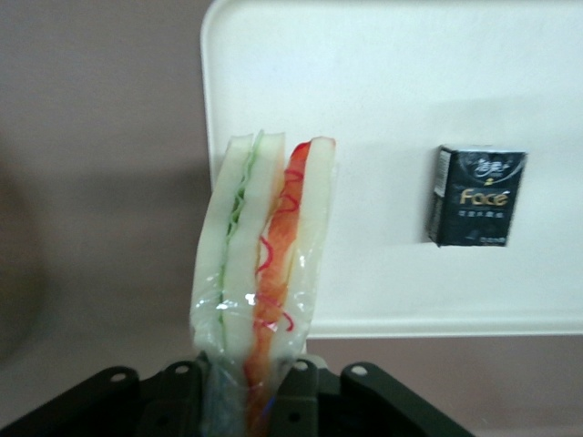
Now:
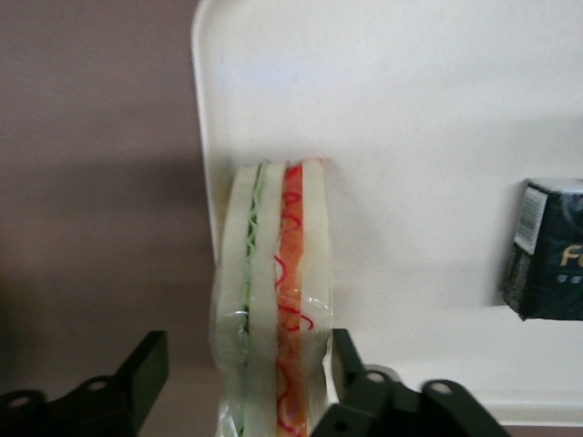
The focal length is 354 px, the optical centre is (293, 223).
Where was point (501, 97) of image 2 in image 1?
[420, 85]
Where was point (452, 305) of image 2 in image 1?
[392, 242]
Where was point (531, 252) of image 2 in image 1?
[442, 196]
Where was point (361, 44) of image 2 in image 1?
[322, 44]
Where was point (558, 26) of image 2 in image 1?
[455, 38]
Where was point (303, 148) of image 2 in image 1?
[281, 120]
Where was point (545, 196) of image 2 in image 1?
[449, 154]
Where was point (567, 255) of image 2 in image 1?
[464, 196]
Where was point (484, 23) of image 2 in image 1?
[406, 33]
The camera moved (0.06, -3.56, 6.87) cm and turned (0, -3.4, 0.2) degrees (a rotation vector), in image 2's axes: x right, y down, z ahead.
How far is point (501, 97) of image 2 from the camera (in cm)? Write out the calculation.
Match in image 1: (420, 85)
Lens distortion: small
With the camera's turn undone = (420, 85) rotated by (0, 3.4, -0.2) degrees = (444, 81)
Shift in x = 444 - 501 = -57 px
Pixels from centre = 444 - 293 = 151 px
Depth = (focal length * move right - pixels from centre * move ahead) / shift = (354 * 0.06 - 151 * 6.87) / (-57) = (21.24 - 1037.37) / (-57) = -1016.13 / (-57) = 17.8 cm
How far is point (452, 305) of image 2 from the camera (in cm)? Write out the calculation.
Match in image 1: (392, 242)
Lens distortion: small
With the camera's turn undone = (392, 242) rotated by (0, 3.4, -0.2) degrees = (415, 242)
Shift in y = 242 - 305 = -63 px
Pixels from centre = 242 - 223 = 19 px
Depth = (focal length * move down - pixels from centre * move ahead) / shift = (354 * (-3.56) - 19 * 6.87) / (-63) = (-1260.24 - 130.53) / (-63) = -1390.77 / (-63) = 22.1 cm
